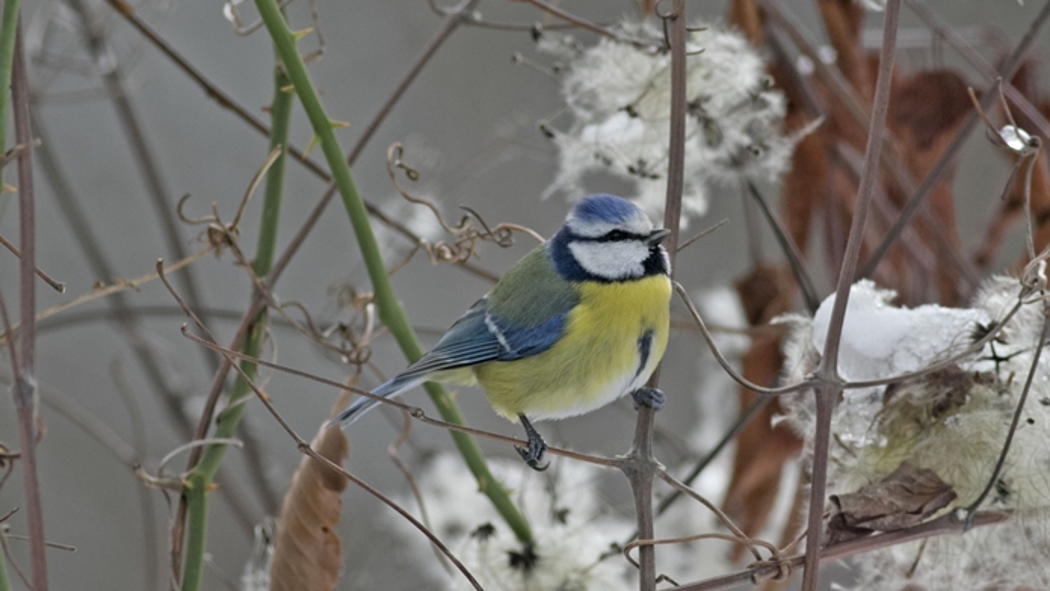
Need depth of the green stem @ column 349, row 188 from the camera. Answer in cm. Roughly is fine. It's roughly 50 centimeters from the lens.
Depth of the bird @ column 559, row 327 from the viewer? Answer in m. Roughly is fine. Looks like 0.59 meters.
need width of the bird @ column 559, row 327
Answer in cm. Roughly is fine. Looks like 7 centimeters.
